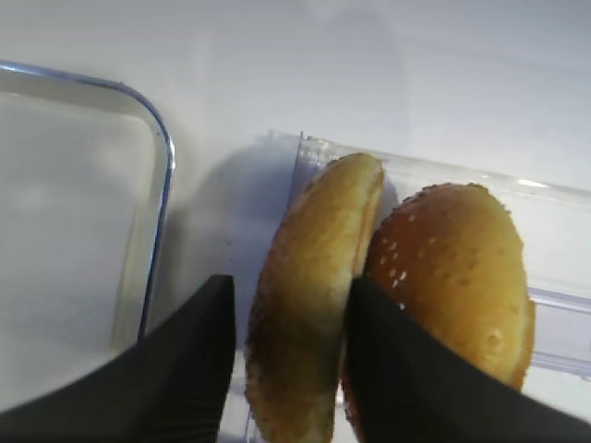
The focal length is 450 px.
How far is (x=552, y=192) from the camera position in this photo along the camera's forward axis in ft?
0.665

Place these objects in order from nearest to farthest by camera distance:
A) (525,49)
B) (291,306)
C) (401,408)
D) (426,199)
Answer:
(401,408) → (291,306) → (426,199) → (525,49)

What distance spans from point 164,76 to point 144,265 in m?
0.087

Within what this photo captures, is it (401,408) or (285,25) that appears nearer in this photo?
(401,408)

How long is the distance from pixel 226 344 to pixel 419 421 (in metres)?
0.057

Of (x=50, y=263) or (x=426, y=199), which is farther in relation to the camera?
(x=50, y=263)

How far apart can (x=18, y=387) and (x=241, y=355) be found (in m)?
0.108

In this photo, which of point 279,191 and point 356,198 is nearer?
point 356,198

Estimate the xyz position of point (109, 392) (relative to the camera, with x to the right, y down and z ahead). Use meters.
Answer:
(-0.027, 0.026, 0.064)

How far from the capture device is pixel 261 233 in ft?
0.685

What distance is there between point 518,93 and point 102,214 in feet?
0.641

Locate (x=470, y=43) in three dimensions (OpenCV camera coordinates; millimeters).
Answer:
(75, -72, 199)

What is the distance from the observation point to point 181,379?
0.231 feet

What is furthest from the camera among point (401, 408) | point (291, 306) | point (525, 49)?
point (525, 49)

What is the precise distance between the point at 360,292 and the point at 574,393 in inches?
6.52

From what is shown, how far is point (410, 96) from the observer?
7.94 inches

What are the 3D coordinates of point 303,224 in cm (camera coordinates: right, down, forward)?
(0.1, 0.4, 11.4)

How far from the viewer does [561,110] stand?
200mm

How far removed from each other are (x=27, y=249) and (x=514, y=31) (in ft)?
0.791

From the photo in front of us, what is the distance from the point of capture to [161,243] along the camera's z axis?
0.210 metres

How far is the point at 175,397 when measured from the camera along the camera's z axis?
0.066m

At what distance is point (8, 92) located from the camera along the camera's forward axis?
20.7 centimetres

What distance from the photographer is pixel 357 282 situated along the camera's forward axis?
11.3cm
